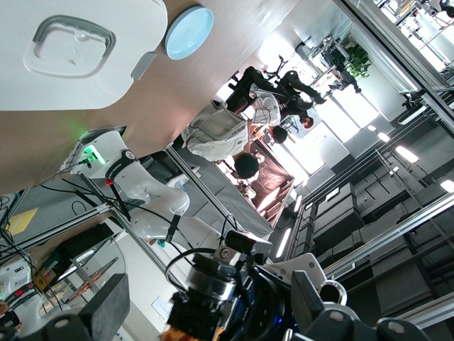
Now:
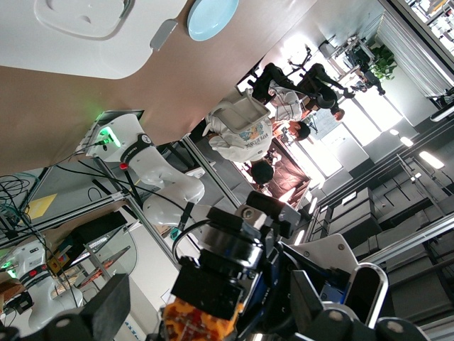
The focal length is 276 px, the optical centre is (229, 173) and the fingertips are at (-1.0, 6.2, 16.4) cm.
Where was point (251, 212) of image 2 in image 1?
[228, 252]
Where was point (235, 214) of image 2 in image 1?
[215, 256]
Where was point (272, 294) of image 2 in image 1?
[251, 311]
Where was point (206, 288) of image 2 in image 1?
[192, 318]
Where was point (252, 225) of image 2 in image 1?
[228, 264]
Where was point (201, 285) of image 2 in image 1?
[189, 316]
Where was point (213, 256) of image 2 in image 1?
[197, 293]
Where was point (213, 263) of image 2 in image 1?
[198, 298]
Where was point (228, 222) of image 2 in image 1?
[208, 266]
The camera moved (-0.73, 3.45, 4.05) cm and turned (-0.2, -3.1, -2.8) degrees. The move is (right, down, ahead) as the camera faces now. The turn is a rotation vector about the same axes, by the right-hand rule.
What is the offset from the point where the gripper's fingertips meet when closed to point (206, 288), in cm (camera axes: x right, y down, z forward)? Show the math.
Same point in image 1: (192, 318)
Lens distortion: small
Corrected for the turn = (192, 318) rotated by (0.2, 3.1, 2.8) degrees = (200, 314)
Disparity in y = 314 − 288 = 26 px
Pixels from centre = 314 − 173 = 141 px
Depth = (focal length × move down − pixels from centre × move ahead) / disparity = (276 × 3.45 − 141 × 4.05) / 26 = (952.2 − 571.05) / 26 = 381.15 / 26 = 14.7 cm
Right of the camera = (x − centre x) × depth / focal length = (206 − 229) × 14.7 / 276 = -1.2 cm
Down from the camera = (y − centre y) × depth / focal length = (288 − 173) × 14.7 / 276 = 6.1 cm
Offset = (right, down, depth) − fingertips = (-1.2, 6.1, 14.7) − (-1.0, 6.2, 16.4) = (-0.2, -0.1, -1.7) cm
Between the fingers? yes
